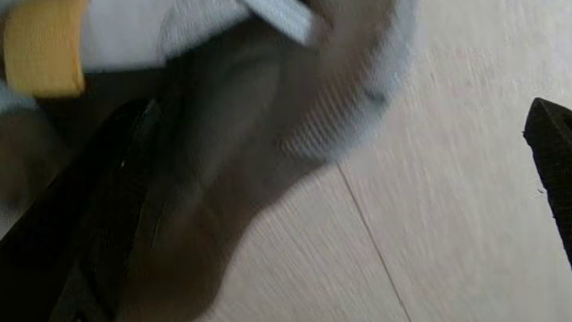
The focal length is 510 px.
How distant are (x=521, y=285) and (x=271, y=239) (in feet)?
0.810

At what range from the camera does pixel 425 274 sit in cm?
35.2

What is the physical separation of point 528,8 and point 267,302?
223 mm

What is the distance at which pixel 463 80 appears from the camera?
28.0 cm

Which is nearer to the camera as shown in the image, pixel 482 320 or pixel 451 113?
pixel 451 113

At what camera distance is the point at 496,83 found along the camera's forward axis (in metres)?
0.293

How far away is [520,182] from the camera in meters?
0.348

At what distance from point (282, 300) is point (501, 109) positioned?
0.175 meters

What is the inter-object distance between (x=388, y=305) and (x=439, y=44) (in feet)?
0.599

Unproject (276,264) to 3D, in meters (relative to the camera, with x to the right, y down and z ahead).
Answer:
(-0.005, 0.057, 0.288)

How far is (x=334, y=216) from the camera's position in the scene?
0.289m

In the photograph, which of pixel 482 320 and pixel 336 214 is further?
pixel 482 320

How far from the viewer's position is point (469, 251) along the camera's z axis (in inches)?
14.21

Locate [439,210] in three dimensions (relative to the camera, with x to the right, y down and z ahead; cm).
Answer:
(9.8, 3.2, 32.6)

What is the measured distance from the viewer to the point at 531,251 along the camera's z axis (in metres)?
0.395

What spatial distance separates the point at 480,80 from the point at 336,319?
174 mm

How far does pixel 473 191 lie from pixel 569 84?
3.64 inches

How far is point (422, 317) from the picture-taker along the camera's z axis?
37.4cm

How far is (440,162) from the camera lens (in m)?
0.305

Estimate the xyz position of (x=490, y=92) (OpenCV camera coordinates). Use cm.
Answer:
(12.0, -4.0, 29.4)
